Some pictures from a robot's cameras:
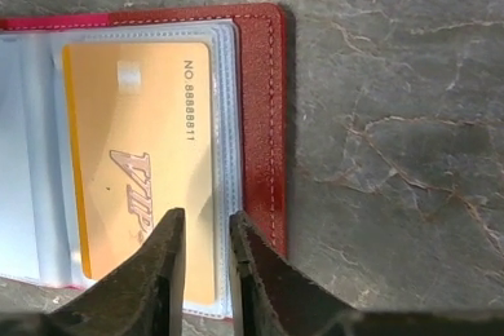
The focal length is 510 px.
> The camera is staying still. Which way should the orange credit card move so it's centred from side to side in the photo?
right
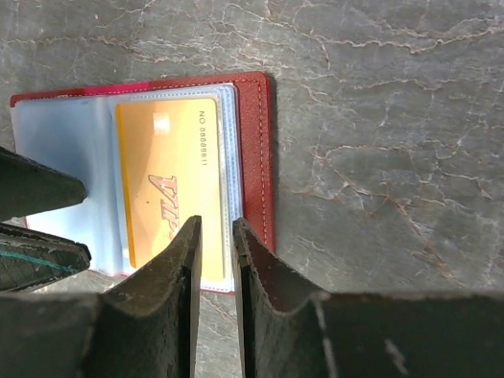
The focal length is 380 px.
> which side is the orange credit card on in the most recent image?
left
